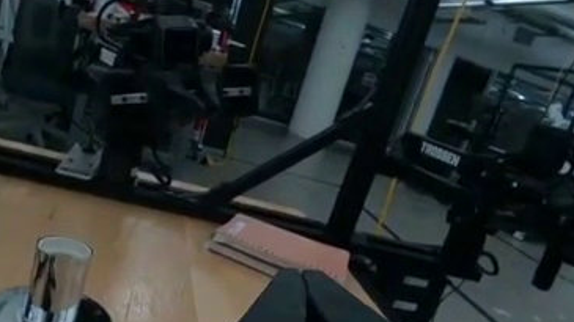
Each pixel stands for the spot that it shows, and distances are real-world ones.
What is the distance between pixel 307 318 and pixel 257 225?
19.68 inches

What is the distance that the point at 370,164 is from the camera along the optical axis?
2.089 feet

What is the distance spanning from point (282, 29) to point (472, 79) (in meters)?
1.49

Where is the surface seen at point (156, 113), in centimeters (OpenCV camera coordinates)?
(-14.6, -5.2, 56.3)

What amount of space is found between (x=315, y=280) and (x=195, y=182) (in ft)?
1.83

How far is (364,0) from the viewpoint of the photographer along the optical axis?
4.19m

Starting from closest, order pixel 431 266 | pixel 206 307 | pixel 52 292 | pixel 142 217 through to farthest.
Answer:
pixel 52 292 < pixel 206 307 < pixel 142 217 < pixel 431 266

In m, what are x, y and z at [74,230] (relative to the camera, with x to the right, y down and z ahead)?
(-0.201, 0.065, 0.465)

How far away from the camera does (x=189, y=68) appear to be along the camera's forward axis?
56.3 cm

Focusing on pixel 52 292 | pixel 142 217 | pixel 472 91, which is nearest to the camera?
pixel 52 292

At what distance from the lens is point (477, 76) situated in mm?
3984

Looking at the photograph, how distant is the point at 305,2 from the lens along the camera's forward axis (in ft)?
13.43

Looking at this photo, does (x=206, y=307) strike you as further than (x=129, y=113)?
No

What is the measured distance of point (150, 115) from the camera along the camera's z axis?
1.846 ft

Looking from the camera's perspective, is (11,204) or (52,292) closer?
(52,292)

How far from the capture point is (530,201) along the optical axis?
606 millimetres

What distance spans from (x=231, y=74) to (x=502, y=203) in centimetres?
36.0

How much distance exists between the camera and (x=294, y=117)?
4163mm

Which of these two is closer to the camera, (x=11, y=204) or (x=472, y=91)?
(x=11, y=204)

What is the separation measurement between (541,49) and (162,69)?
13.844 feet

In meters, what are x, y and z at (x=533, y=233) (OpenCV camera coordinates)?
(0.290, 0.086, 0.614)

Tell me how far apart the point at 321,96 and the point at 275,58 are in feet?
1.55

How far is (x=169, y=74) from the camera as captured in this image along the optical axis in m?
0.56
